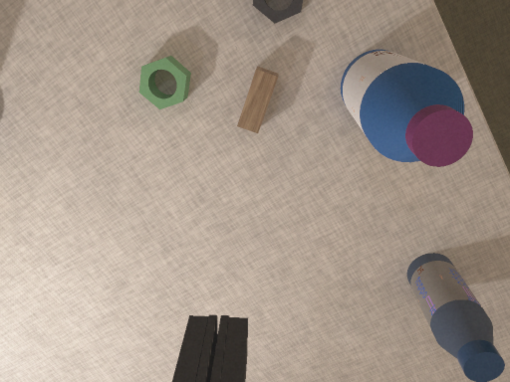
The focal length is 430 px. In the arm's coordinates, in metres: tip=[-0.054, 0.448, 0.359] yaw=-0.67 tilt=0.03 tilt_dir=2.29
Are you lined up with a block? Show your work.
Block: pixel (257, 99)
Going straight down, the gripper lands at: (263, 108)
Error right in the picture ~ -0.005 m
Error up in the picture ~ 0.006 m
Picture right, in the arm's axes = (cos(yaw), sin(yaw)) = (cos(-0.67), sin(-0.67)) = (0.784, -0.621)
Picture up, in the arm's axes = (-sin(yaw), cos(yaw)) = (0.621, 0.784)
Move = error right * picture right + error up * picture up = -0.005 * (0.784, -0.621) + 0.006 * (0.621, 0.784) = (0.000, 0.008) m
New position = tip + move = (-0.054, 0.448) + (0.000, 0.008) = (-0.054, 0.456) m
Length of the move = sqrt(0.000**2 + 0.008**2) = 0.008 m
Lined up (within 0.02 m)? 0.008 < 0.02, so yes
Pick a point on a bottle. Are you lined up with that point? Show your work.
Bottle: pixel (406, 108)
Going straight down, the gripper lands at: (263, 108)
Error right in the picture ~ 0.084 m
Error up in the picture ~ 0.028 m
Picture right, in the arm's axes = (cos(yaw), sin(yaw)) = (cos(-0.67), sin(-0.67)) = (0.784, -0.621)
Picture up, in the arm's axes = (-sin(yaw), cos(yaw)) = (0.621, 0.784)
Move = error right * picture right + error up * picture up = 0.084 * (0.784, -0.621) + 0.028 * (0.621, 0.784) = (0.083, -0.030) m
New position = tip + move = (-0.054, 0.448) + (0.083, -0.030) = (0.029, 0.418) m
Length of the move = sqrt(0.083**2 + (-0.030)**2) = 0.088 m
Lined up (within 0.02 m)? 0.088 >= 0.02, so no
